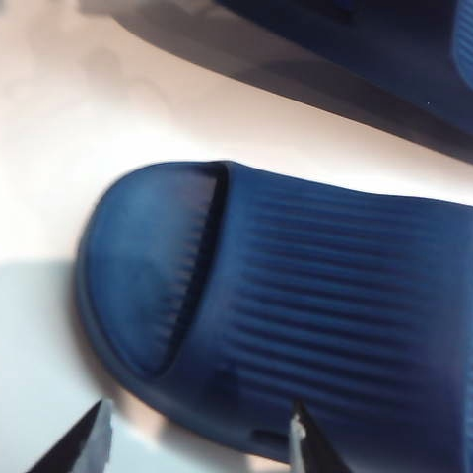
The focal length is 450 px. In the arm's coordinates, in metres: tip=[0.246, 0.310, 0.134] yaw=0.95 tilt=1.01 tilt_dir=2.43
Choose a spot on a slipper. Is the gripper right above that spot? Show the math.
Slipper: pixel (241, 291)
Spot straight below the gripper: (189, 428)
Error right in the image: about 0.014 m
Error up in the image: about 0.042 m
Image right, in the arm's axes = (cos(yaw), sin(yaw)) = (cos(0.95), sin(0.95)) = (0.582, 0.813)
Image up, in the arm's axes = (-sin(yaw), cos(yaw)) = (-0.813, 0.582)
Move = error right * image right + error up * image up = 0.014 * (0.582, 0.813) + 0.042 * (-0.813, 0.582) = (-0.026, 0.036) m
New position = tip + move = (0.246, 0.310) + (-0.026, 0.036) = (0.220, 0.346) m
Distance to move = sqrt((-0.026)^2 + 0.036^2) = 0.044 m
Lined up (within 0.02 m)? 0.044 >= 0.02, so no
